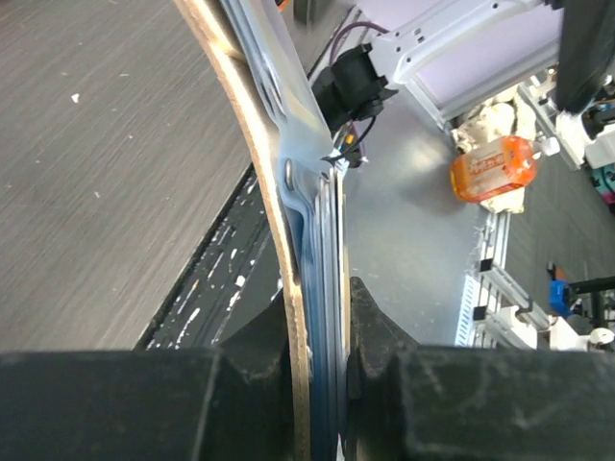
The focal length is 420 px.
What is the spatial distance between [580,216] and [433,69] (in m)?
4.152

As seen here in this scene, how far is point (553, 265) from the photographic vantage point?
3374 millimetres

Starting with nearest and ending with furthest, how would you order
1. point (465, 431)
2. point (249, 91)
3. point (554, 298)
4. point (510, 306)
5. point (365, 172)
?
1. point (465, 431)
2. point (249, 91)
3. point (365, 172)
4. point (510, 306)
5. point (554, 298)

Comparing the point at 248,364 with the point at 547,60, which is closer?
the point at 248,364

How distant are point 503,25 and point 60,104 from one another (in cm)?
72.7

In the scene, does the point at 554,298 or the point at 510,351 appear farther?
the point at 554,298

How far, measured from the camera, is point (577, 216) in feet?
13.252

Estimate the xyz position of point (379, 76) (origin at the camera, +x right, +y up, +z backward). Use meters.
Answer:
(0.094, 0.201, -0.537)

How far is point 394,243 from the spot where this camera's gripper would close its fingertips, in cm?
56.5

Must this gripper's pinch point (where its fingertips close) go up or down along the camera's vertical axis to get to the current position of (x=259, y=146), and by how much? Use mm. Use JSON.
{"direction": "up", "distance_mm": 32}

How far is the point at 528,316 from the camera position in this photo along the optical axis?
2.905ft

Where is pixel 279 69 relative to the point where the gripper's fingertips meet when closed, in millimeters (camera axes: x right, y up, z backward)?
(-10, 47, 76)

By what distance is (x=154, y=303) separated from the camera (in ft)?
1.428

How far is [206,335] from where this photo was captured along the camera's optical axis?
45.8 centimetres

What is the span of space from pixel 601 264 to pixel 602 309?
0.711 metres

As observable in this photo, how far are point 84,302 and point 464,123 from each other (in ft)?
2.664

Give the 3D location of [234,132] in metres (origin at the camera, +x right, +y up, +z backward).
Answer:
(-0.095, 0.130, -0.556)

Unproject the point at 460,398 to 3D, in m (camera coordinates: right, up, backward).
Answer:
(0.012, -0.013, -0.031)

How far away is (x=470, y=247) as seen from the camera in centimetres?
84.0

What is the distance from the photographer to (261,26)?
2.73 inches

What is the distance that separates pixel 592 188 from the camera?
4.587 metres

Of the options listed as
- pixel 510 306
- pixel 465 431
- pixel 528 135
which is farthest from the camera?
pixel 528 135

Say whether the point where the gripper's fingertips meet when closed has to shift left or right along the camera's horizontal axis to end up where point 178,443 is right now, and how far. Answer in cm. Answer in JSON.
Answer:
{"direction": "left", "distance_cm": 1.6}

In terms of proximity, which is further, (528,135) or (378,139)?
(528,135)

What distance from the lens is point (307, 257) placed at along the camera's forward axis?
7.6 centimetres

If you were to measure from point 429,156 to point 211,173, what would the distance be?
49.0cm
